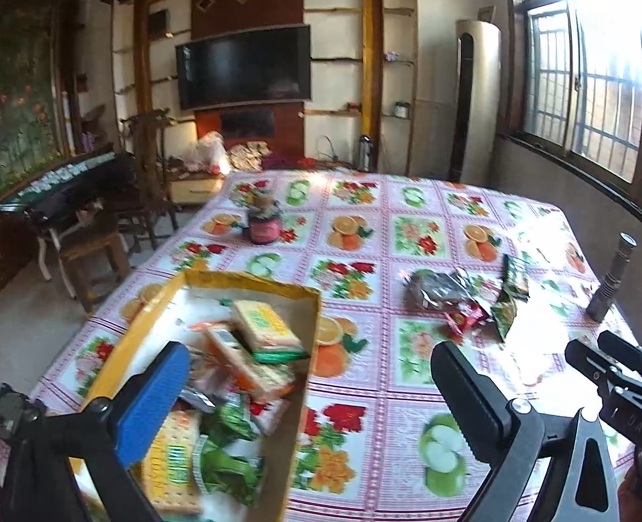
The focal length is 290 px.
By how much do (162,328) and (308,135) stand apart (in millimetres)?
2345

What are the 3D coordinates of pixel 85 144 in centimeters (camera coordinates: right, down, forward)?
(-255.7, -128.9, 215.8)

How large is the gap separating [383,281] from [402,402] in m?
0.189

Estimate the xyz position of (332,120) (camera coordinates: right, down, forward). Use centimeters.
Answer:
(10.7, -119.0, 222.8)

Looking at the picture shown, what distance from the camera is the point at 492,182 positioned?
188.9 centimetres

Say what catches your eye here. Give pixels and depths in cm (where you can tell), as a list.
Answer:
- fruit-print tablecloth (405, 422): 22.6 cm
- dark side table (74, 194): 112.0 cm
- dark jar (264, 226): 46.2 cm
- yellow-rimmed cardboard tray (303, 366)

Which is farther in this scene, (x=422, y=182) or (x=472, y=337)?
(x=422, y=182)

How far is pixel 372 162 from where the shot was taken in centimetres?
224.2

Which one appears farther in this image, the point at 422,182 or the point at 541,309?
the point at 422,182

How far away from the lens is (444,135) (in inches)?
79.16

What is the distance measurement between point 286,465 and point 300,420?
1.57 inches

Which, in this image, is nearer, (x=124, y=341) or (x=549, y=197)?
(x=124, y=341)

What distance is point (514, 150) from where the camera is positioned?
5.224 feet

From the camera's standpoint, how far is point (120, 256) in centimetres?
128.8

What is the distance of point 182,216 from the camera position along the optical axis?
84.45 inches

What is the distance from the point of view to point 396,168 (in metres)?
2.275

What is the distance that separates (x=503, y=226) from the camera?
1.589ft

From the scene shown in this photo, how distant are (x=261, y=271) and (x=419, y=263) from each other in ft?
0.805
